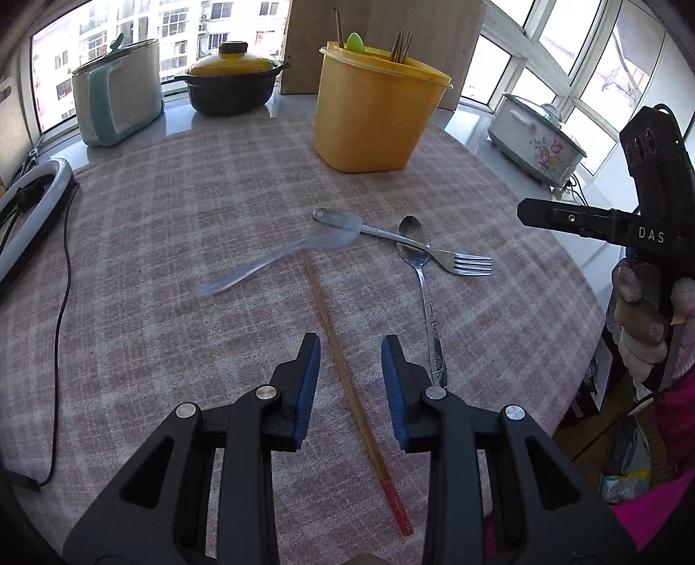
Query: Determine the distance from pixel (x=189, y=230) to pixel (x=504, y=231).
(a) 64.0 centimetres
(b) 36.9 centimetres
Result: (b) 36.9 centimetres
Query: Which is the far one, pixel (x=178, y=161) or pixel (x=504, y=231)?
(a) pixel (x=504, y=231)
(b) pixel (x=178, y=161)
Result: (a) pixel (x=504, y=231)
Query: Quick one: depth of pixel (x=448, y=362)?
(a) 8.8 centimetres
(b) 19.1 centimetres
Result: (b) 19.1 centimetres
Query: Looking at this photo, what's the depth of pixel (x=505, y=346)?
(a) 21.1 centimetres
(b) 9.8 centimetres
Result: (a) 21.1 centimetres
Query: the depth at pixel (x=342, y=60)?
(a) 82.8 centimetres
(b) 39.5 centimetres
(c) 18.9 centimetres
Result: (c) 18.9 centimetres
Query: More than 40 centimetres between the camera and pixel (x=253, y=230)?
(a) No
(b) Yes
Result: (a) No
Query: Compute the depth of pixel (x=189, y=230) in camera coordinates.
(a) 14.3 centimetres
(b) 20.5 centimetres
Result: (b) 20.5 centimetres
